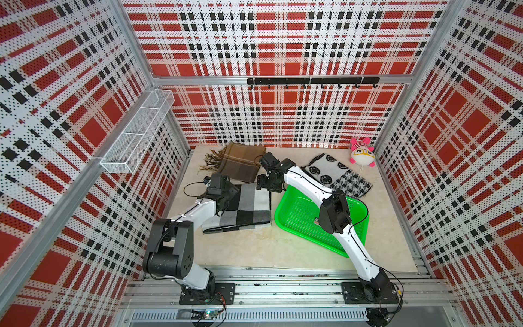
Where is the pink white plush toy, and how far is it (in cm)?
(362, 154), 110.9 cm
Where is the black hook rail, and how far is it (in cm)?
(286, 82), 89.9 cm
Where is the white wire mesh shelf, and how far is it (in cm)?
(129, 149), 72.0 cm
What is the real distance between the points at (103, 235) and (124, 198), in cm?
14.9
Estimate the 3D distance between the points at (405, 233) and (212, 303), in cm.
87.4
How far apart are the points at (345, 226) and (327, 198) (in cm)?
11.8
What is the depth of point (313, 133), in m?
1.225
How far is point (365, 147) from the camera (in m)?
1.158
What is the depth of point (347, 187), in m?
1.012
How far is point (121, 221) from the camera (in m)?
0.746
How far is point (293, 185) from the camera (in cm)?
71.7
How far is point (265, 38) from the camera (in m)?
0.796
